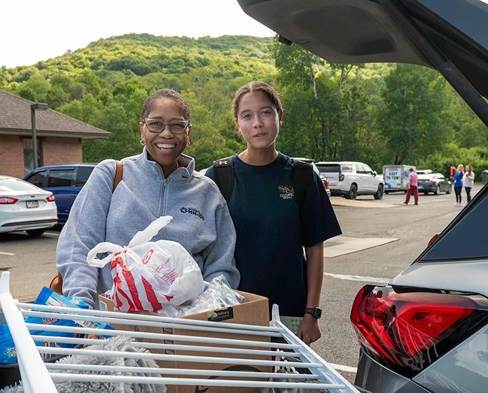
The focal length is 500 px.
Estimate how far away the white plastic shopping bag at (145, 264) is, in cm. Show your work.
Endpoints: (111, 299), (196, 262)
True size ≈ 28.1 cm
Apparent size = √((196 - 111)² + (299 - 262)²) = 93 px
Depth = focal length × true size / apparent size = 500 × 28.1 / 93 = 151.1 cm
